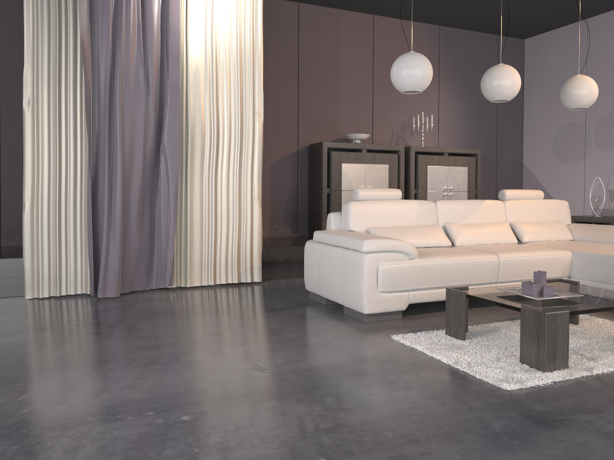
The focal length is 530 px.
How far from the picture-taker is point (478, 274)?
366 cm

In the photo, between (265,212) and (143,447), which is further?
(265,212)

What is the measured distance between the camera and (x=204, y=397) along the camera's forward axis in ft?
6.98

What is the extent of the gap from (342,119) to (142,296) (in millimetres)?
3295

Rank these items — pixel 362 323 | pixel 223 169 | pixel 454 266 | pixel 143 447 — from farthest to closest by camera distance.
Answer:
pixel 223 169
pixel 454 266
pixel 362 323
pixel 143 447

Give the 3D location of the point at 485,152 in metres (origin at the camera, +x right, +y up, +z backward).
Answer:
(2.46, 0.71, -7.29)

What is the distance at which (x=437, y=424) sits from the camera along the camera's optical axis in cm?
189

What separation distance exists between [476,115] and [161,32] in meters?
4.54

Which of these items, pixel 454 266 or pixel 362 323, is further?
pixel 454 266

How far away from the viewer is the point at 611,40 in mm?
6313

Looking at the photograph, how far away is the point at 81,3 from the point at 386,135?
151 inches

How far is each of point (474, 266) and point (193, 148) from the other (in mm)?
2442

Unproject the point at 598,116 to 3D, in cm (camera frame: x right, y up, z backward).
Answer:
(356, 107, -648)

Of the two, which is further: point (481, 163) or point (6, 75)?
point (481, 163)

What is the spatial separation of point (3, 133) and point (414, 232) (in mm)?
3840

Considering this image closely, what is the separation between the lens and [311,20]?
6.17m

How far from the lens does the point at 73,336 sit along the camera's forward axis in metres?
3.01

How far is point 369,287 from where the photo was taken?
10.9 ft

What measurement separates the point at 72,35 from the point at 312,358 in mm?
3118

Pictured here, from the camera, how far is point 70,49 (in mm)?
4087

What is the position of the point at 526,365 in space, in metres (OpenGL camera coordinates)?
(1.03, -0.76, -2.50)

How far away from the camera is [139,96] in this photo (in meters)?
4.16

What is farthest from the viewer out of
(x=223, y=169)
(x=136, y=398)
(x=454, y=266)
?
(x=223, y=169)
